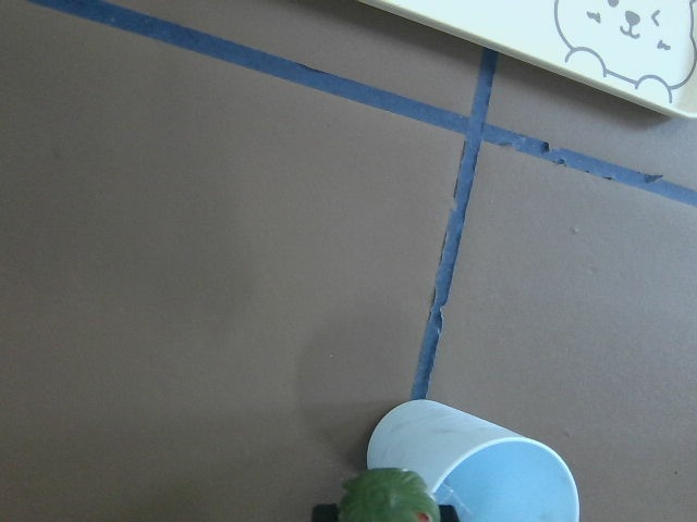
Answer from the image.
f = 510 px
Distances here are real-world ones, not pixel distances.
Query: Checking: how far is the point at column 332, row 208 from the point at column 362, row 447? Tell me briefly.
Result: Around 128 mm.
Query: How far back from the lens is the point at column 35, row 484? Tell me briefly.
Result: Close to 225 mm.
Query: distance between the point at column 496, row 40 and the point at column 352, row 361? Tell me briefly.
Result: Looks like 187 mm.
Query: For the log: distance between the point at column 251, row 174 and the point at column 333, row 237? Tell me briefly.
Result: Roughly 52 mm in a straight line.
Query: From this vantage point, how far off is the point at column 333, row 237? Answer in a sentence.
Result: Its depth is about 260 mm.
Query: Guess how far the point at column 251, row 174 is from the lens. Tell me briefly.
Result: 246 mm.
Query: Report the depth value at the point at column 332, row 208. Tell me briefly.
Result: Approximately 259 mm.
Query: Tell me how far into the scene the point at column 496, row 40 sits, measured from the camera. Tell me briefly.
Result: Roughly 269 mm.
